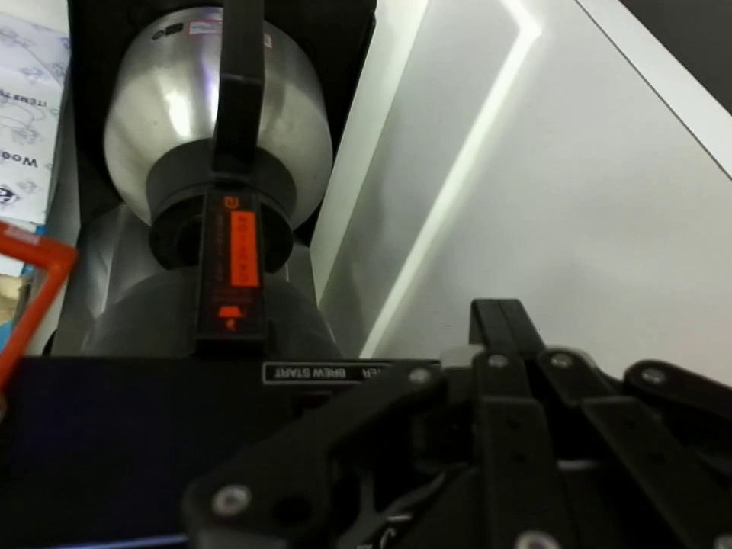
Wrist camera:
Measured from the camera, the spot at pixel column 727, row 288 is 20cm away.
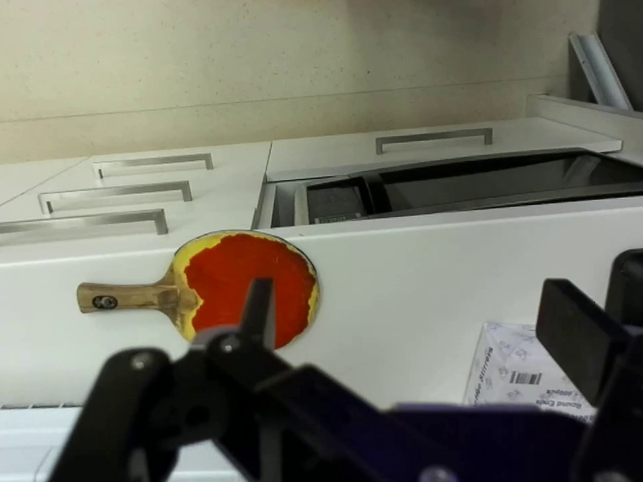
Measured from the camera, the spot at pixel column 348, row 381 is 60cm away.
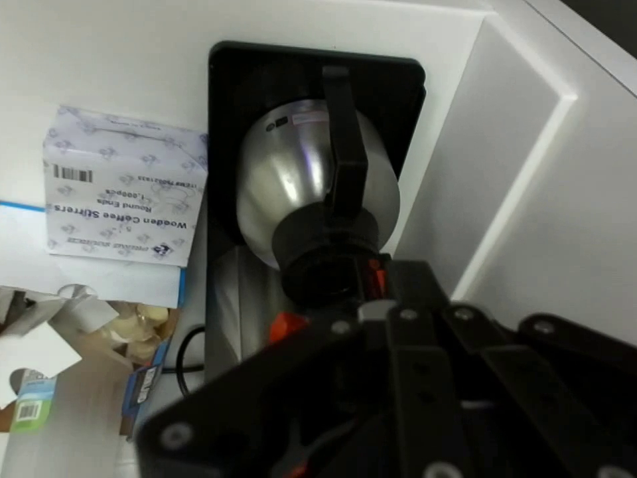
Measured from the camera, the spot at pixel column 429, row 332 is 12cm away.
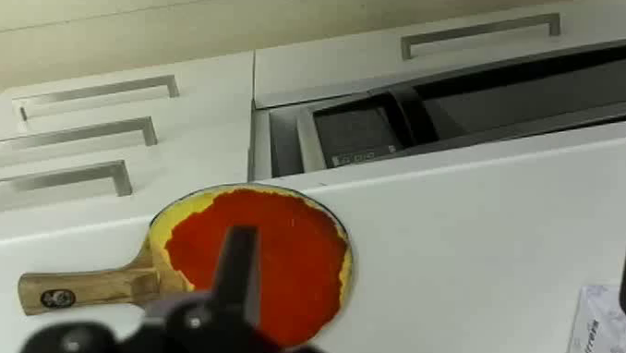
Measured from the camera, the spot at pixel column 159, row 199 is 55cm away.
